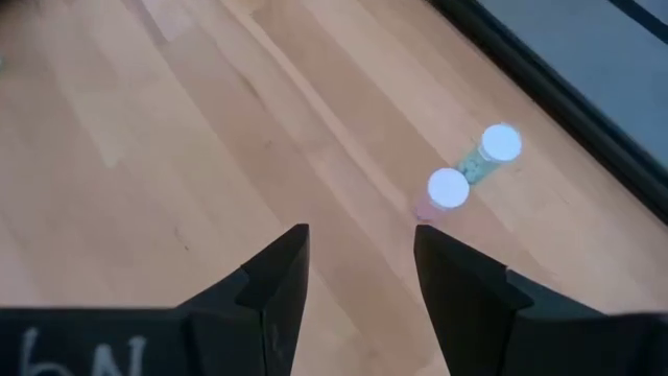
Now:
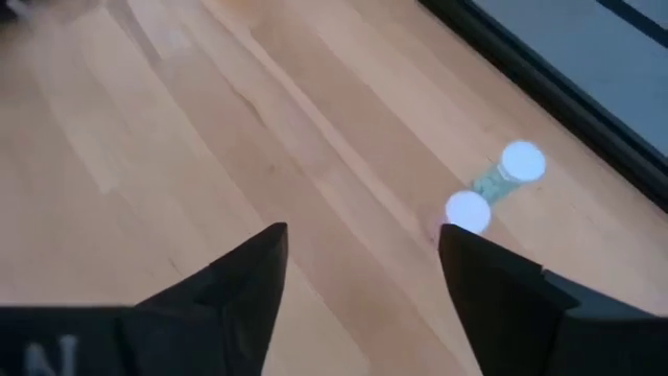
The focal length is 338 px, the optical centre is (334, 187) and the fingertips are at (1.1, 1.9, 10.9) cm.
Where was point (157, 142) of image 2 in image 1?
[160, 119]
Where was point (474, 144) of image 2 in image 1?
[460, 127]
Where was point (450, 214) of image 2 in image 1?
[431, 191]
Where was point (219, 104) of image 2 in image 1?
[221, 85]
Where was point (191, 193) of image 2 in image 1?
[194, 171]
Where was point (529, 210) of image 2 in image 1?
[508, 190]
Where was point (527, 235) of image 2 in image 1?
[505, 214]
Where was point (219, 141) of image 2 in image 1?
[221, 120]
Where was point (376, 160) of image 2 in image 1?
[367, 139]
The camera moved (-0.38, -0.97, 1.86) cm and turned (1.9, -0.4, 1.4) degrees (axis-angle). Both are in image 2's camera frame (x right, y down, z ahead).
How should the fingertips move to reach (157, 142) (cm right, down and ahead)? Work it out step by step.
In image 1: (160, 119)
Lens distortion: small
Corrected for the turn = (160, 119) rotated by (-1.9, 0.4, -1.4) degrees = (163, 135)
Disparity in y = 135 - 142 = -7 px, too small to triangulate
Depth ≈ 29.6 cm
Right of the camera = (x - centre x) * depth / focal length = (157 - 334) * 29.6 / 338 = -15.5 cm
Down from the camera = (y - centre y) * depth / focal length = (142 - 187) * 29.6 / 338 = -3.9 cm
Offset = (right, down, depth) - fingertips = (-15.5, -3.9, 29.6) - (1.1, 1.9, 10.9) = (-16.6, -5.8, 18.7) cm
Is that point where the fingertips would close? no
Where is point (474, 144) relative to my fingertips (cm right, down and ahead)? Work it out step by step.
In image 1: (460, 127)
Lens distortion: small
Corrected for the turn = (460, 127) rotated by (-1.9, 0.4, -1.4) degrees = (461, 135)
Disparity in x = 461 - 474 = -13 px
Pixels from centre = 461 - 334 = 127 px
Depth = (focal length * move right - pixels from centre * move ahead) / disparity = (338 * (-0.38) - 127 * 1.86) / (-13) = (-128.44 - 236.22) / (-13) = -364.66 / (-13) = 28.1 cm
Right of the camera = (x - centre x) * depth / focal length = (474 - 334) * 28.1 / 338 = 11.6 cm
Down from the camera = (y - centre y) * depth / focal length = (144 - 187) * 28.1 / 338 = -3.6 cm
Offset = (right, down, depth) - fingertips = (11.6, -3.6, 28.1) - (1.1, 1.9, 10.9) = (10.5, -5.5, 17.2) cm
Is that point where the fingertips would close? no
